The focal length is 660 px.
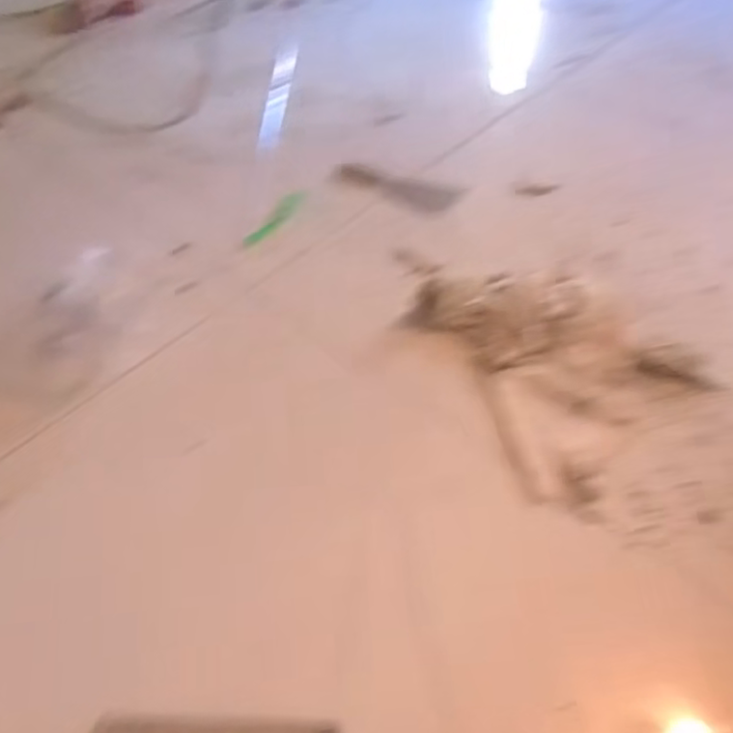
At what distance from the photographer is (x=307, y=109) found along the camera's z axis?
1.214 m

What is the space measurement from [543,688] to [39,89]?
1.393 metres

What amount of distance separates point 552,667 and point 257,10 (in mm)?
1494

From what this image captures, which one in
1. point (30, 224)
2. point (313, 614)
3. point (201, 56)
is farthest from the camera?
point (201, 56)

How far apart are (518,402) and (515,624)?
0.248 m

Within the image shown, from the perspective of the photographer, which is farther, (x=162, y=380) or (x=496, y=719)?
(x=162, y=380)

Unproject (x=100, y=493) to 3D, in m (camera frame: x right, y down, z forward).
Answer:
(-0.292, 0.140, 0.727)

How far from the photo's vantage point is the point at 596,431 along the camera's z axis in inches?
28.67

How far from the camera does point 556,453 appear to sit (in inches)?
28.12

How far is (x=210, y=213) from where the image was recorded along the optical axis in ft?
3.209

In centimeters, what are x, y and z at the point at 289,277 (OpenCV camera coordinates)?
(-10.9, -12.5, 93.1)

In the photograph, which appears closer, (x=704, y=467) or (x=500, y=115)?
(x=704, y=467)

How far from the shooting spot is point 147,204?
3.226 ft

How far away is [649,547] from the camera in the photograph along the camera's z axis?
0.652 meters

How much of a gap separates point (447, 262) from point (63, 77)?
3.198 ft

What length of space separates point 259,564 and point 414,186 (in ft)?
2.095

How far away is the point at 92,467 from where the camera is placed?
2.434 feet

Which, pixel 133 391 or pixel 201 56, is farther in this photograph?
pixel 201 56

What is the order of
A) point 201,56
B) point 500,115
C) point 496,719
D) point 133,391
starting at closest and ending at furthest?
point 496,719
point 133,391
point 500,115
point 201,56

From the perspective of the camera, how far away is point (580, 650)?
0.592 meters

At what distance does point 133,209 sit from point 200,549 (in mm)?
523

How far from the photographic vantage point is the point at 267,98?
1261 mm

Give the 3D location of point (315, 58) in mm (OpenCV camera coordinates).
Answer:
(-103, -619, 1324)
